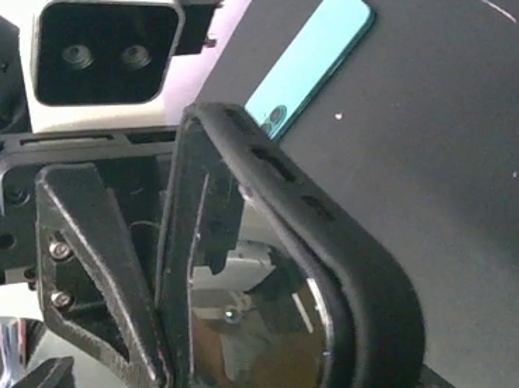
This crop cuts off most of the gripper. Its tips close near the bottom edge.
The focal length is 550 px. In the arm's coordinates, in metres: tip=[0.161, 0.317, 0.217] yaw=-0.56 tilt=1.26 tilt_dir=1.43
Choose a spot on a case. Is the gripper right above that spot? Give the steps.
Case: at (367, 332)
Where the gripper would land: right of the picture
Error right in the picture ≈ 0.035 m (as if seen from straight overhead; perspective puts the point's pixel left of the landing spot)
Error up in the picture ≈ -0.002 m
Picture right, in the arm's axes = (cos(yaw), sin(yaw)) = (cos(-0.56), sin(-0.56)) = (0.847, -0.531)
Picture up, in the arm's axes = (-sin(yaw), cos(yaw)) = (0.531, 0.847)
Move = error right × picture right + error up × picture up = 0.035 × (0.847, -0.531) + (-0.002) × (0.531, 0.847) = (0.029, -0.020) m
New position = tip + move = (0.161, 0.317) + (0.029, -0.020) = (0.190, 0.297) m
Length of the move = √(0.029² + (-0.020)²) = 0.035 m
Lined up (within 0.02 m)? 0.035 ≥ 0.02, so no
